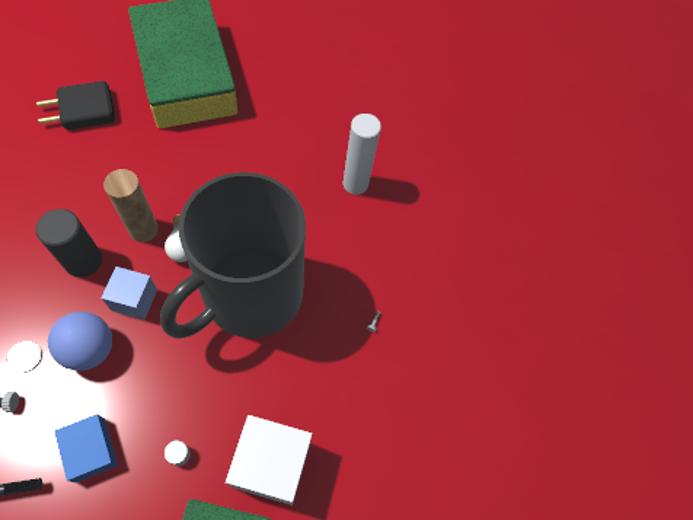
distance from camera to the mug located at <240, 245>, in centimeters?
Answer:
Roughly 47.3cm.
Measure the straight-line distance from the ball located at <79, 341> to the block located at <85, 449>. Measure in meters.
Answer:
Approximately 0.074m.
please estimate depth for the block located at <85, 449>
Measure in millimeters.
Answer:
The block located at <85, 449> sits about 387mm away.
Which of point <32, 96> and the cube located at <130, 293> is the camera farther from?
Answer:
Point <32, 96>, it's more distant.
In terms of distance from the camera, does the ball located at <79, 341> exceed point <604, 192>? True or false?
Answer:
false
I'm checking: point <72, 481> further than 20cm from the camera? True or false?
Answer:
true
